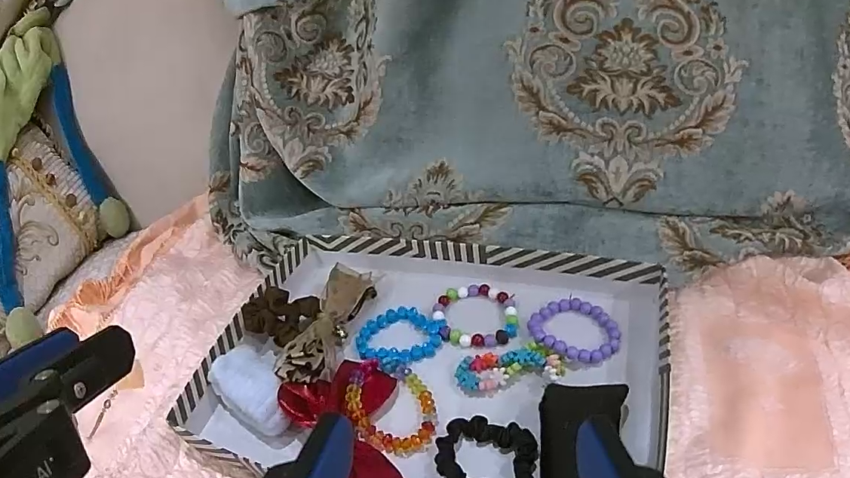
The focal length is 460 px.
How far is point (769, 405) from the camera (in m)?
0.263
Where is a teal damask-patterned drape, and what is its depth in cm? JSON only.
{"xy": [684, 28], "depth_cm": 31.6}
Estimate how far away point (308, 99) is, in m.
0.435
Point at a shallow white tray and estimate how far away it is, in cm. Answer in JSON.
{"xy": [412, 273], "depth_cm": 40.6}
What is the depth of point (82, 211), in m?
0.610
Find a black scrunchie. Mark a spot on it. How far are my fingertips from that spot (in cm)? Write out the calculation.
Where the fingertips would meet: at (465, 430), depth ≈ 12.9 cm
Black scrunchie: at (517, 439), depth ≈ 26.9 cm
Forward = object depth − fingertip depth = 26.9 − 12.9 = 14.0 cm
Right of the fingertips ≈ 3.2 cm
Down from the fingertips ≈ 4.6 cm
Straight-line distance = √(forward² + right² + down²) = √(14.0² + 3.2² + 4.6²) = 15.1 cm
